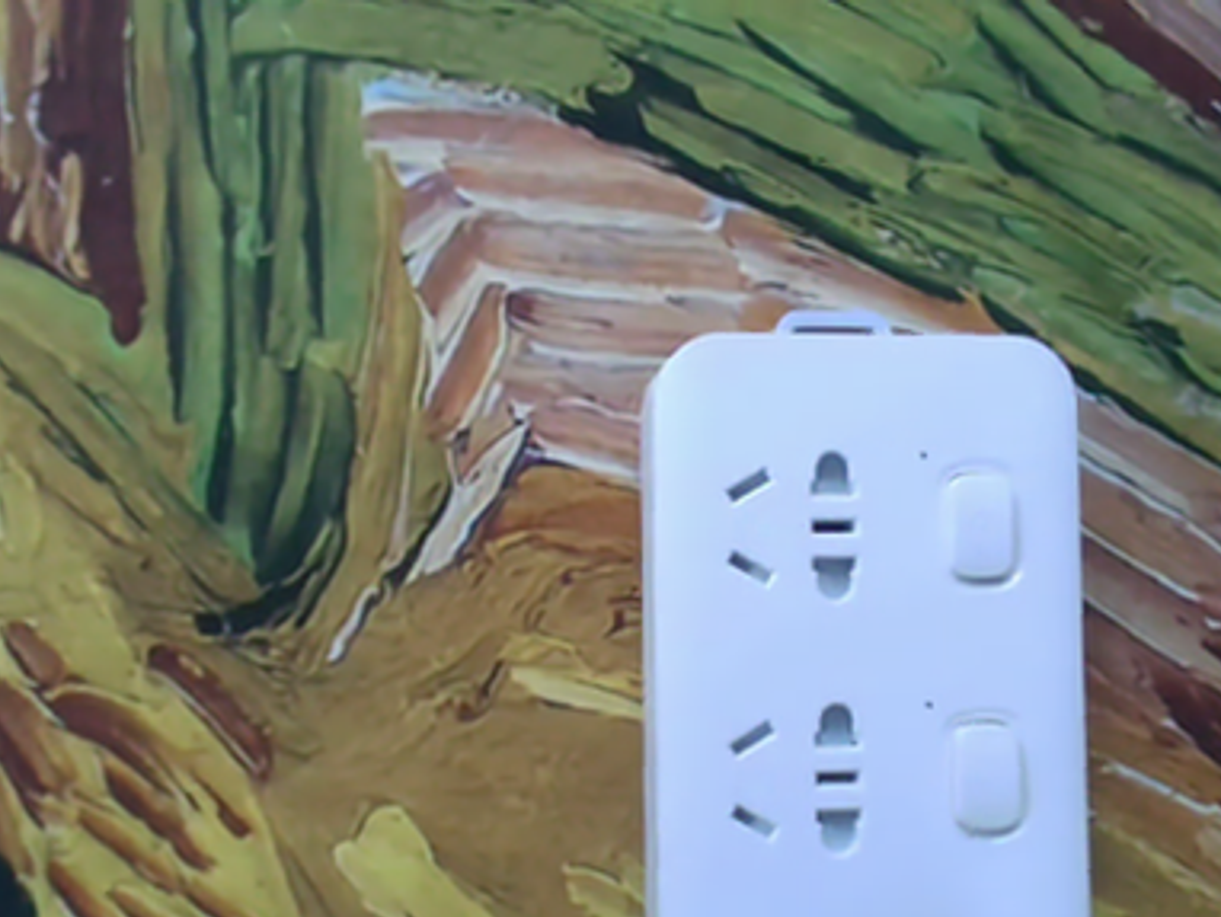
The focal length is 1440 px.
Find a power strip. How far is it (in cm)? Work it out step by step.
Pixel: (858, 448)
Opposite edges: (647, 663), (1078, 656)
Size in pixels = √((1078 - 647)² + (663 - 656)²) = 431 px
Real size ≈ 7.2 cm
Depth = focal length × real size / size in pixels = 1440 × 7.2 / 431 = 24.1 cm
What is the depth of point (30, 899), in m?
0.245
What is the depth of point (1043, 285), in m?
0.271
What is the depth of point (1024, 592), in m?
0.240
